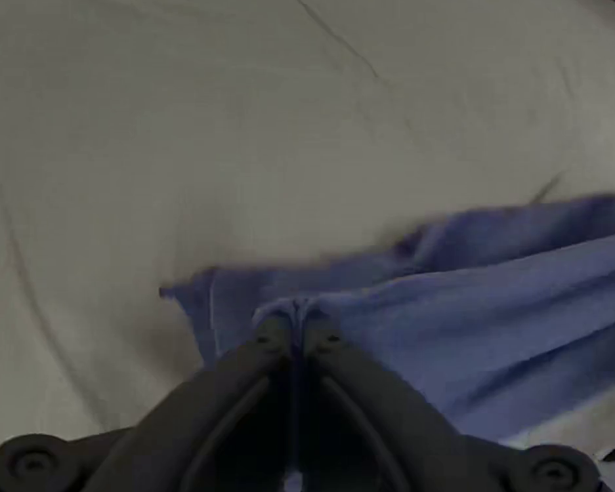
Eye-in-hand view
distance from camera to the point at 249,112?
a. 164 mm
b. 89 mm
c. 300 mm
c.

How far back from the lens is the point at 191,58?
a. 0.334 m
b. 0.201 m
a.

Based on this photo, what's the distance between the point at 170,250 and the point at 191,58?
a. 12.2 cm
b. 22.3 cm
b.

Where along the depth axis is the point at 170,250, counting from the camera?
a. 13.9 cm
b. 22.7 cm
b.

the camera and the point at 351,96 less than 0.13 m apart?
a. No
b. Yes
a.

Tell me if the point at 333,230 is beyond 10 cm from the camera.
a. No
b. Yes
b.

